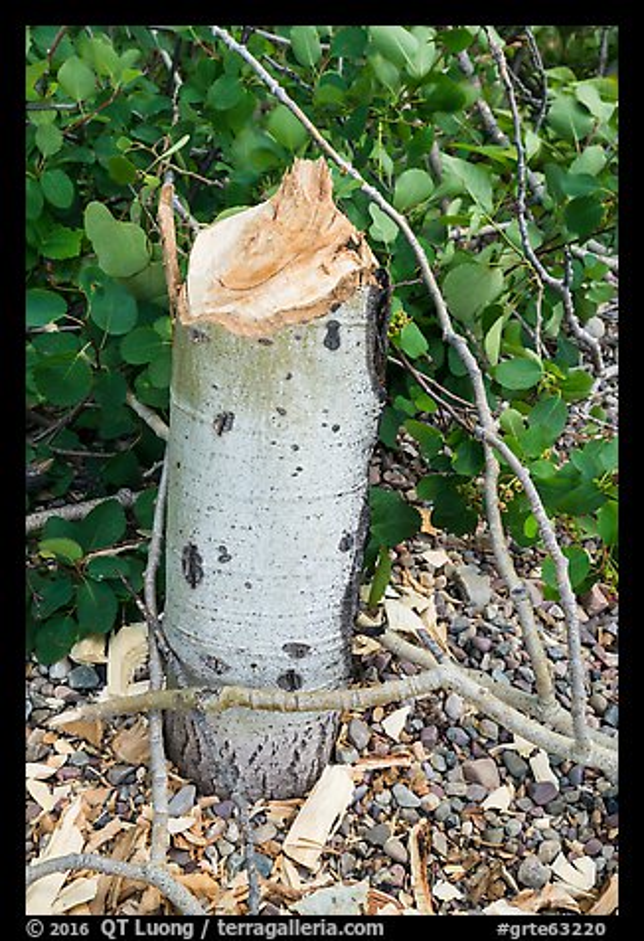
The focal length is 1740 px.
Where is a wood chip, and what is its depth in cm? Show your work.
Position in the image: (52, 851)
Edge pixels: (36, 914), (78, 797)
Span in pixels = sqrt((78 - 36)^2 + (914 - 797)^2) = 124 px
Physical span: about 9.6 cm
Depth = focal length * physical span / span in pixels = 1740 * 9.6 / 124 = 134.7 cm
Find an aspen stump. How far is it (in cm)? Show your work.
Position in the image: (271, 475)
Edge pixels: (247, 795), (301, 161)
Span in pixels = sqrt((301 - 247)^2 + (795 - 161)^2) = 636 px
Physical span: about 45.9 cm
Depth = focal length * physical span / span in pixels = 1740 * 45.9 / 636 = 125.6 cm
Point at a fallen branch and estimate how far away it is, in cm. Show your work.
Position in the image: (467, 364)
Edge pixels: (218, 26), (585, 750)
Span in pixels = sqrt((585 - 218)^2 + (750 - 26)^2) = 812 px
Physical span: about 65.5 cm
Depth = focal length * physical span / span in pixels = 1740 * 65.5 / 812 = 140.4 cm
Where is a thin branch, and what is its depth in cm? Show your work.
Position in the image: (358, 702)
Edge pixels: (54, 718), (615, 754)
Span in pixels = sqrt((615 - 54)^2 + (754 - 718)^2) = 562 px
Physical span: about 42.8 cm
Depth = focal length * physical span / span in pixels = 1740 * 42.8 / 562 = 132.5 cm
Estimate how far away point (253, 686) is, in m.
1.313
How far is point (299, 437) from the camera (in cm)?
123.4
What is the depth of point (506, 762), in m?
1.434
